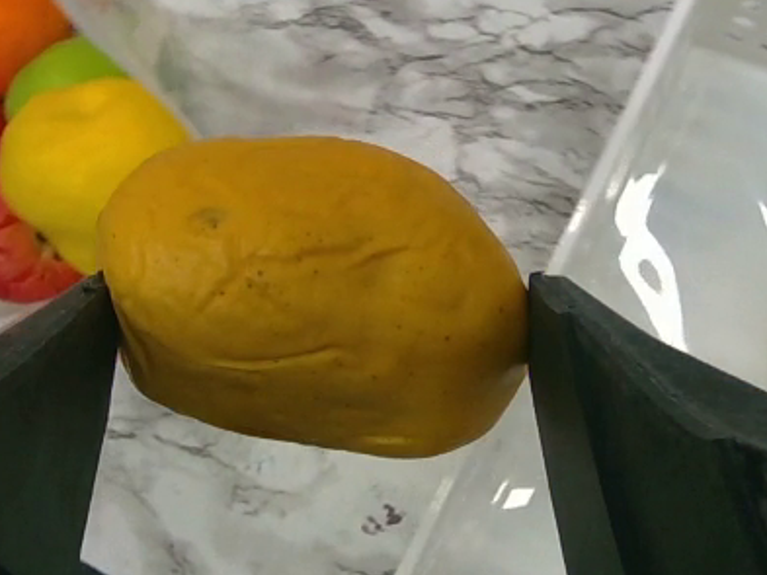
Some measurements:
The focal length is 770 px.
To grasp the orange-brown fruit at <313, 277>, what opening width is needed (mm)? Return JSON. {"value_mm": 74}
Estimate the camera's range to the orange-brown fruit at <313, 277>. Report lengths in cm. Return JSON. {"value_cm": 12.7}
